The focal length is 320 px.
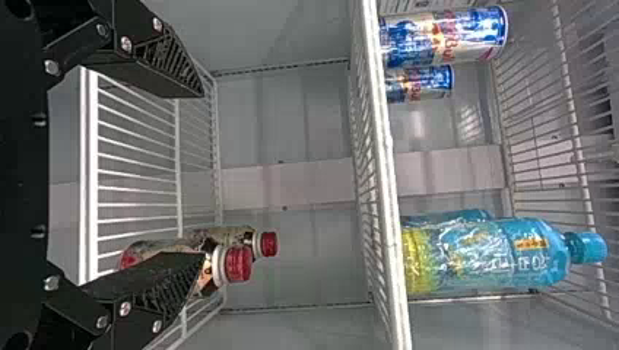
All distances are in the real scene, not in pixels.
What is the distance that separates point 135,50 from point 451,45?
29.5 centimetres

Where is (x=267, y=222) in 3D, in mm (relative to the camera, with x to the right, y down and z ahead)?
(-95, 100, 647)

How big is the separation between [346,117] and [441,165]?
207 mm

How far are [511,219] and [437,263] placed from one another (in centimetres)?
9.6

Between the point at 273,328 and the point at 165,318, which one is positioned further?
the point at 273,328

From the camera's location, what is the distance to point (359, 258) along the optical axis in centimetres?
62.3

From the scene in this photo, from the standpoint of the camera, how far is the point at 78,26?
98 millimetres

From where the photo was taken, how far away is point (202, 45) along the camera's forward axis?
52.9 cm

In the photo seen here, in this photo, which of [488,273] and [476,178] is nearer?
[488,273]

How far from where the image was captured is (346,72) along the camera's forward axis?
2.115ft

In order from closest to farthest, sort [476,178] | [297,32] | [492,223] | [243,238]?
[492,223], [243,238], [297,32], [476,178]

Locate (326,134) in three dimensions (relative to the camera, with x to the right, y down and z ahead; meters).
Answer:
(0.024, -0.079, 0.648)

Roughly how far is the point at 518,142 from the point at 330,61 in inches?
14.54

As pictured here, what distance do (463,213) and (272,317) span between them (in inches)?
14.05

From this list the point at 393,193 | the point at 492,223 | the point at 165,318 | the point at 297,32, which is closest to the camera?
the point at 165,318

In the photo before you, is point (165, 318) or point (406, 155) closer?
point (165, 318)

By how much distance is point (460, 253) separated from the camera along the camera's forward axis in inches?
11.73

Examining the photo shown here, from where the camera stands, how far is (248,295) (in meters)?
0.640

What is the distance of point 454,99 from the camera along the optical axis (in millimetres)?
635

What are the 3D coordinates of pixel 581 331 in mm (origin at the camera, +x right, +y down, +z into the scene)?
(341, 202, 402)

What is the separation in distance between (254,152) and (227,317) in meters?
0.318

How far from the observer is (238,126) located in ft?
2.180

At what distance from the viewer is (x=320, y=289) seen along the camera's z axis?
0.623 meters
